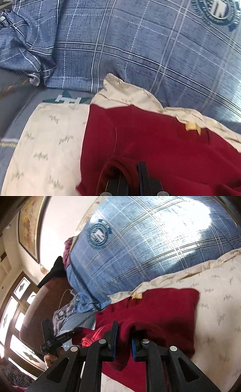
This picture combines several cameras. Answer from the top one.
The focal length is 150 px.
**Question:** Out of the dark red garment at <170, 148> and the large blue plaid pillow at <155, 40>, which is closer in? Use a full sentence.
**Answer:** Depth-wise, of the dark red garment at <170, 148> and the large blue plaid pillow at <155, 40>, the nearer is the dark red garment.

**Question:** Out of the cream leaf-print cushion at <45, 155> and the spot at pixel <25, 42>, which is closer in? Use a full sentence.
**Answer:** Depth-wise, of the cream leaf-print cushion at <45, 155> and the spot at pixel <25, 42>, the nearer is the cream leaf-print cushion at <45, 155>.

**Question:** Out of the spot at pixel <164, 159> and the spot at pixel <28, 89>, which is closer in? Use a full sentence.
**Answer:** Depth-wise, of the spot at pixel <164, 159> and the spot at pixel <28, 89>, the nearer is the spot at pixel <164, 159>.

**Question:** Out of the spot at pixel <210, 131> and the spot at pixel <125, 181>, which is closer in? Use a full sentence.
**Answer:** Depth-wise, of the spot at pixel <210, 131> and the spot at pixel <125, 181>, the nearer is the spot at pixel <125, 181>.

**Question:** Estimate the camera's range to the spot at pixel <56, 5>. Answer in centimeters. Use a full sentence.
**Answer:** The range from the camera to the spot at pixel <56, 5> is 26.4 cm.

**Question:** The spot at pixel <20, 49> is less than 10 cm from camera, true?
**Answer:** no

